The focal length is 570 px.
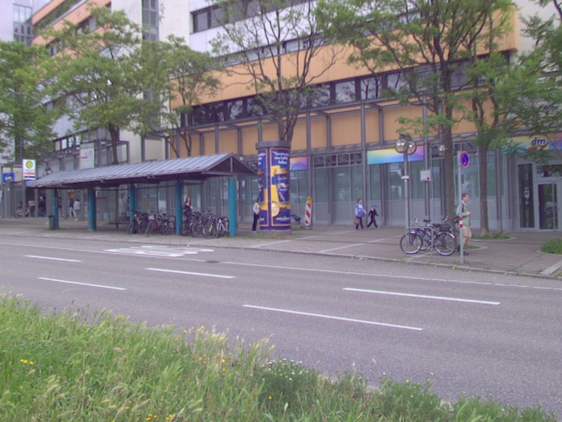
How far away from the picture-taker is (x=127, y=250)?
22661 millimetres

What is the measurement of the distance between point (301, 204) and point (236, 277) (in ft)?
71.4

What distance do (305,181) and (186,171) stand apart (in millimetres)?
11177

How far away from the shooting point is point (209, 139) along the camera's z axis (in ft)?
128

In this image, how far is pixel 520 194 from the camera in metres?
27.8

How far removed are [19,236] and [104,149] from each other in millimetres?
16035

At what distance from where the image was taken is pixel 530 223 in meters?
32.1

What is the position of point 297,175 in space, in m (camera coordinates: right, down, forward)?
(1.05, -2.09, 35.06)

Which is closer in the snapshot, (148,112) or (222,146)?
(148,112)

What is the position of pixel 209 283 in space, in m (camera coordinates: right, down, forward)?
(-1.53, 1.50, 12.30)

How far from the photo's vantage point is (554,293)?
36.2ft

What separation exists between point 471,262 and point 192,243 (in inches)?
474

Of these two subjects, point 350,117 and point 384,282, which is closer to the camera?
point 384,282

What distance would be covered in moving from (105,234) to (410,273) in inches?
798

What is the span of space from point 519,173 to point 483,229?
125 inches

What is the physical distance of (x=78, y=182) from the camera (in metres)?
29.2

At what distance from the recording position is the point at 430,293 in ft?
35.8

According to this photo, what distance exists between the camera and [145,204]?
1241 inches

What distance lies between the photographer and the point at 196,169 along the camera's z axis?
81.5 feet

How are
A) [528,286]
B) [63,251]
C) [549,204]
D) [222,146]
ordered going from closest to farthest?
[528,286]
[63,251]
[549,204]
[222,146]

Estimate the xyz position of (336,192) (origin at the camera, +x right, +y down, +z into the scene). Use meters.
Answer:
(3.26, -1.10, 33.59)

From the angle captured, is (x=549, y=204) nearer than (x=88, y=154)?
Yes

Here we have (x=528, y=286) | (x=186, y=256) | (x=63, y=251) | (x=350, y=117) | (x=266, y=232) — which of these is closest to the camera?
(x=528, y=286)
